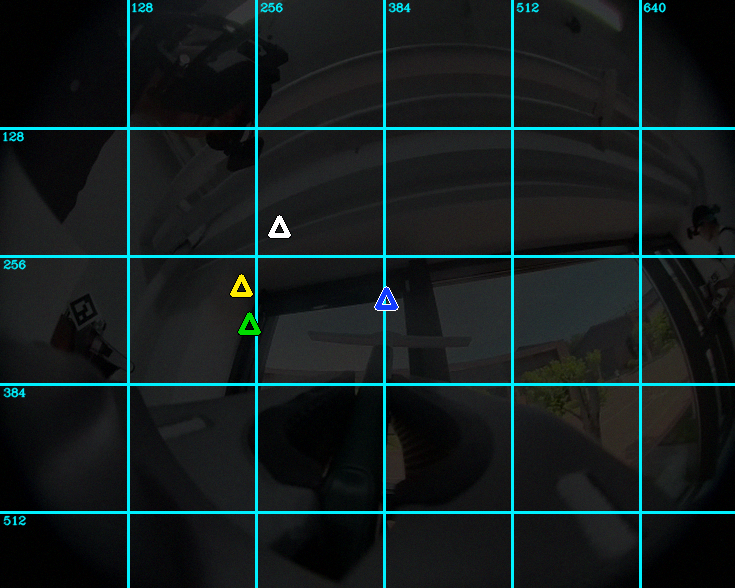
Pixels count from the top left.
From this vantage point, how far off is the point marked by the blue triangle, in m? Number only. 0.715
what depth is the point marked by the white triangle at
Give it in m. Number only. 0.652
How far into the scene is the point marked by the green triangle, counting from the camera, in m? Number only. 0.812
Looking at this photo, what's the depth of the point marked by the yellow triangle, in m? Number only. 0.825
